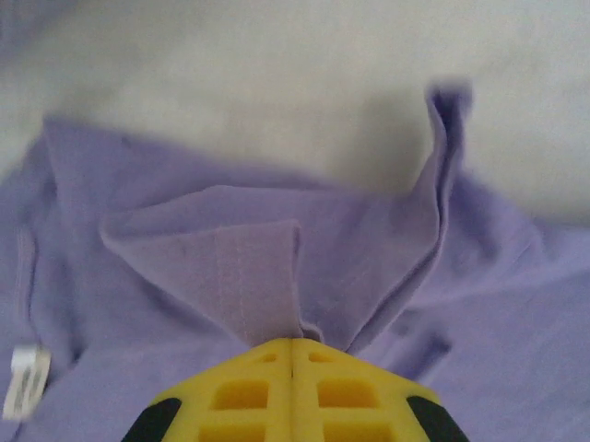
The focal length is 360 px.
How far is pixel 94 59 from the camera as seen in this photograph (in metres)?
0.168

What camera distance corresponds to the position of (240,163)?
0.188 m

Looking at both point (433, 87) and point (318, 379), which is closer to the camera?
point (318, 379)

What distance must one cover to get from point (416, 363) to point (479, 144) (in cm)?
13.9

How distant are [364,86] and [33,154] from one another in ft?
0.551

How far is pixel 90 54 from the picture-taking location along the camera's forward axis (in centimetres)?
16.8

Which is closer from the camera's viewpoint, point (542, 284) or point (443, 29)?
point (443, 29)

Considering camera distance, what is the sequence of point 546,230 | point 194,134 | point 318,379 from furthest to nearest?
point 546,230 > point 194,134 > point 318,379

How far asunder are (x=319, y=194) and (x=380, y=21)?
3.72 inches

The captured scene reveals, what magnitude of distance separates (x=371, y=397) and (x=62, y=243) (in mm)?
172

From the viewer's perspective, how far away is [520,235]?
20.8cm

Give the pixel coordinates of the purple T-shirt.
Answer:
(277, 295)

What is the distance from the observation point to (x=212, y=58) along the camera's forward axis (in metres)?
0.176

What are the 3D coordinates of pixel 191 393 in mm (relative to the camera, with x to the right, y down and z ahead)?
(-18, 31, 65)

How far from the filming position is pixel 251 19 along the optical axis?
176mm

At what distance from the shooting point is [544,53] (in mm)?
202

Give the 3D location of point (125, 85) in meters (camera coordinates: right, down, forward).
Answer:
(-0.079, -0.066, 0.173)

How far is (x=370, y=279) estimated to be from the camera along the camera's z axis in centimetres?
19.0
